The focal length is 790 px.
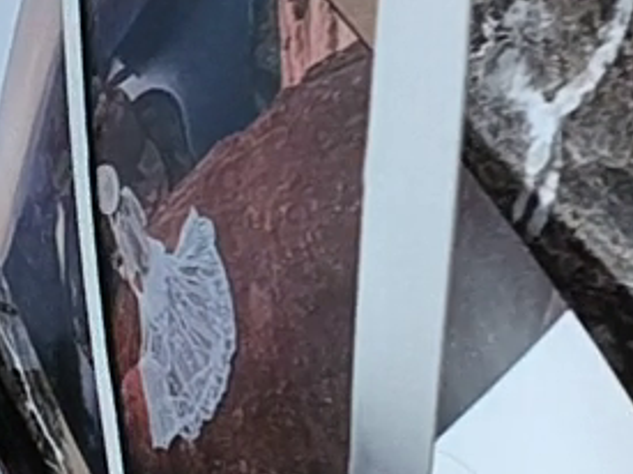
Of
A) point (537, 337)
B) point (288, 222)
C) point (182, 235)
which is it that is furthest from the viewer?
point (182, 235)

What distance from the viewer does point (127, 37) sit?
288 millimetres

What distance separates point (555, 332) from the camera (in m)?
0.156

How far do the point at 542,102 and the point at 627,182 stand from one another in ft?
0.083

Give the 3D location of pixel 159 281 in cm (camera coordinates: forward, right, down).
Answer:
(29.5, -5.9, 1.8)

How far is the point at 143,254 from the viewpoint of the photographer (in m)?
0.303

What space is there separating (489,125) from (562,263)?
34mm

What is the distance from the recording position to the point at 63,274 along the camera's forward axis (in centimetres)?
37.5

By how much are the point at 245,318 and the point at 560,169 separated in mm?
126

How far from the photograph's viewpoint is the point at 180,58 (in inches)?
10.18

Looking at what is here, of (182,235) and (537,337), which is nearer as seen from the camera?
(537,337)

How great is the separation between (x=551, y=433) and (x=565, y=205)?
48 millimetres

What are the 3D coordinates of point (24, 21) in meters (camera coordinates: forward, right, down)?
(0.375, -0.151, -0.107)

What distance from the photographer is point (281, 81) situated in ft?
0.712

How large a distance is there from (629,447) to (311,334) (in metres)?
0.104

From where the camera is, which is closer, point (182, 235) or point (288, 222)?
point (288, 222)

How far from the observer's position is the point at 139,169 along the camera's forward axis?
29.5 centimetres

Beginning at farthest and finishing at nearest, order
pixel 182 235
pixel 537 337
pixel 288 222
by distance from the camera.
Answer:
1. pixel 182 235
2. pixel 288 222
3. pixel 537 337

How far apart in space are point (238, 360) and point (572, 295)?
0.425 feet

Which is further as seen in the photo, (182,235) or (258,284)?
(182,235)

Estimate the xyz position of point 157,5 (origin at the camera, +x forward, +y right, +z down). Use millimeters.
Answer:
(267, -57, -81)

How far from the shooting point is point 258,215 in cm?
23.5

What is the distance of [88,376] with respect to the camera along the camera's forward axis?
37.0cm
